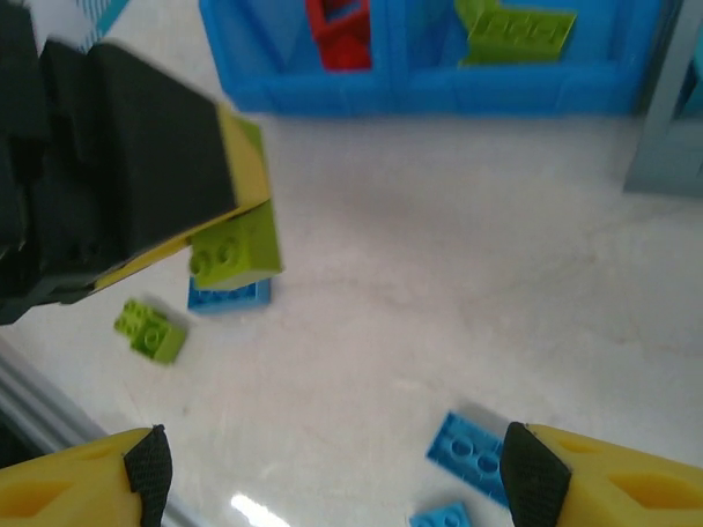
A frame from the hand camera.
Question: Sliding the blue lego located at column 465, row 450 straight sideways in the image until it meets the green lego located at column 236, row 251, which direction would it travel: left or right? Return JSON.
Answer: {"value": "left"}

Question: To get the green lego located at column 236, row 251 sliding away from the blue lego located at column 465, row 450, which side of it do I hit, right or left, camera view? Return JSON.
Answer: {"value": "right"}

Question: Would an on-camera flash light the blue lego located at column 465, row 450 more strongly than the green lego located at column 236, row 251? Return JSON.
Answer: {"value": "no"}

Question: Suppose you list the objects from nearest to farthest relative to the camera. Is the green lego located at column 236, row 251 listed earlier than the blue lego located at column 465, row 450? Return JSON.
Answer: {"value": "yes"}

